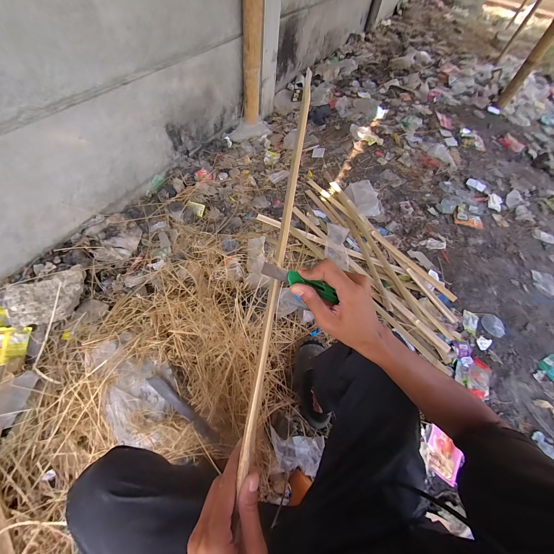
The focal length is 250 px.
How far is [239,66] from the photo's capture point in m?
1.36

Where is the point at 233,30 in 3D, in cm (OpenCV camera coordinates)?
(-21.2, -120.2, 120.2)

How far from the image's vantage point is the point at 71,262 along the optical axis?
37.22 inches

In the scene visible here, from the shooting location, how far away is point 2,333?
0.79 meters

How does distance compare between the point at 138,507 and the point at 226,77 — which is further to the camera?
the point at 226,77

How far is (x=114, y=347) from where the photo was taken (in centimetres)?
75.7

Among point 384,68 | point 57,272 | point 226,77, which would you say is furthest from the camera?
point 384,68

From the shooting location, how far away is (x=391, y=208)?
51.30 inches

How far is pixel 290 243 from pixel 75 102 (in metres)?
0.91

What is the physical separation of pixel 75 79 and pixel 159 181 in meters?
0.48

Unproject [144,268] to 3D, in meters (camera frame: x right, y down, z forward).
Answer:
(-0.539, -0.036, 1.002)

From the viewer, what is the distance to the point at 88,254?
963mm

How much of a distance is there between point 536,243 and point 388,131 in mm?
1039

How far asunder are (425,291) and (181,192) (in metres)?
1.23

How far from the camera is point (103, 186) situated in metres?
1.01

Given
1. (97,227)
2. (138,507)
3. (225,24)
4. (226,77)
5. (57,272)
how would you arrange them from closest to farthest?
(138,507) → (57,272) → (97,227) → (225,24) → (226,77)

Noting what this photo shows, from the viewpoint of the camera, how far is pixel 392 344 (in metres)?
0.34

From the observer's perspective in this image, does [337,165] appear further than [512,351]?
Yes

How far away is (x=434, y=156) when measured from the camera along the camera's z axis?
4.889ft

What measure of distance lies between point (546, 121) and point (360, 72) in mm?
1443

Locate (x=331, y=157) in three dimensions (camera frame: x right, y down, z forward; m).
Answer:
(0.330, -0.718, 1.484)

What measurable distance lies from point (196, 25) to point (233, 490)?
5.018 ft

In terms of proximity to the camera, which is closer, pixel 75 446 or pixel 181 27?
pixel 75 446
